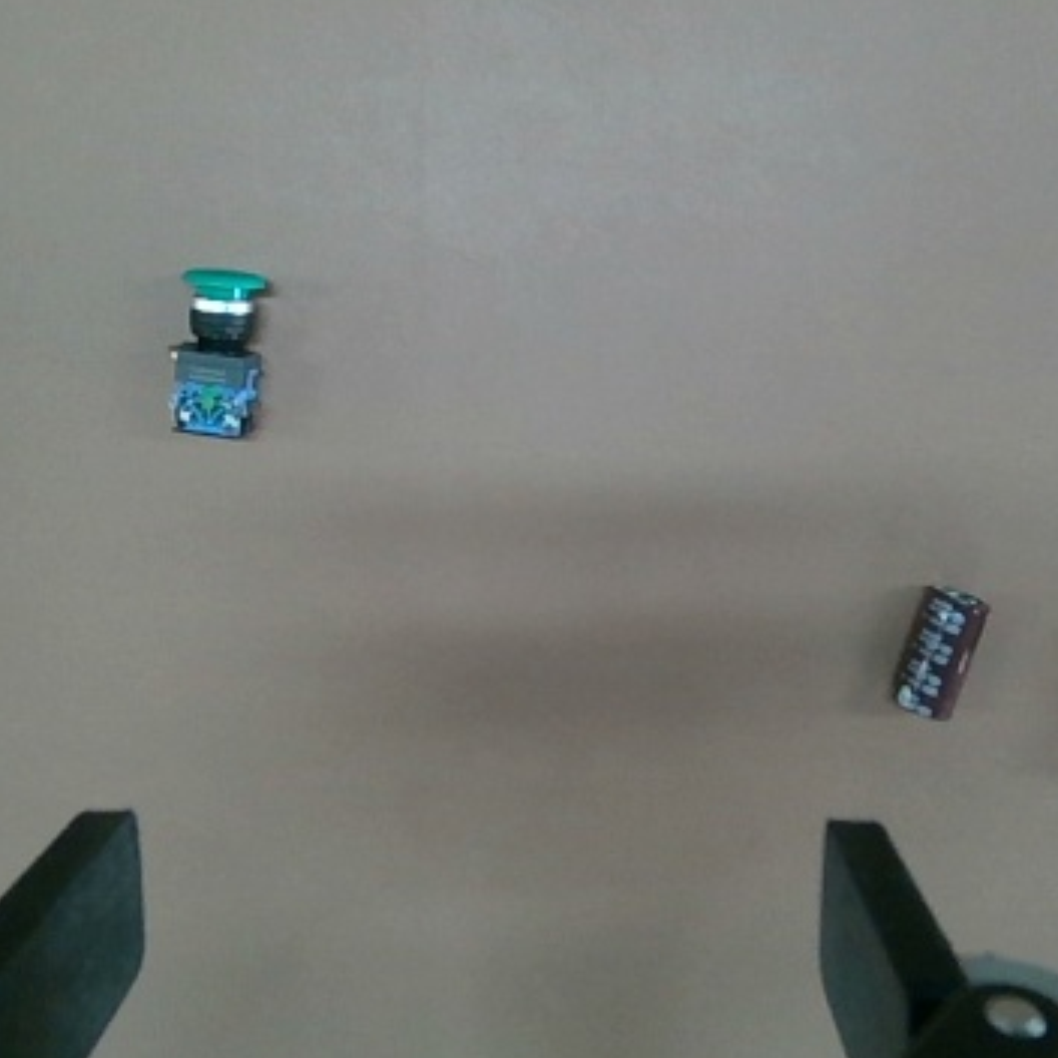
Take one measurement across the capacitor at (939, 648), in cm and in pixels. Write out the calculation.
True size ≈ 6.6 cm
Edge pixels: (917, 714), (959, 589)
Size in pixels = sqrt((959 - 917)^2 + (714 - 589)^2) = 132 px
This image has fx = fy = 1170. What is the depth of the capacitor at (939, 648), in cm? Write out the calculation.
Distance = focal length * true size / size in pixels = 1170 * 6.6 / 132 = 58.5 cm
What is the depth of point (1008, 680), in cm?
59.9
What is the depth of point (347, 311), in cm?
57.5
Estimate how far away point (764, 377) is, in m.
0.580
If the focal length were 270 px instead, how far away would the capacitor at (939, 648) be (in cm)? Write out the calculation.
Distance = focal length * true size / size in pixels = 270 * 6.6 / 132 = 13.5 cm
